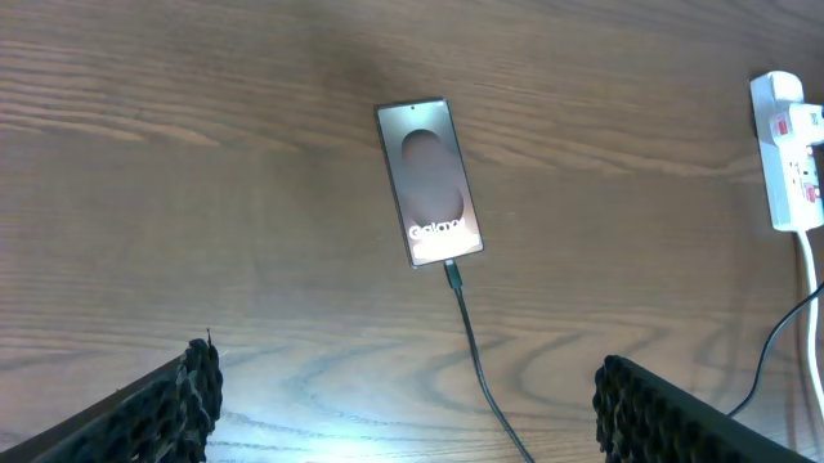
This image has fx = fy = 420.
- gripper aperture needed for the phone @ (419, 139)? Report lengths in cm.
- The phone @ (419, 139): about 7.6 cm.
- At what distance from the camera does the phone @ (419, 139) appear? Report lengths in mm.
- I'd estimate 422 mm.
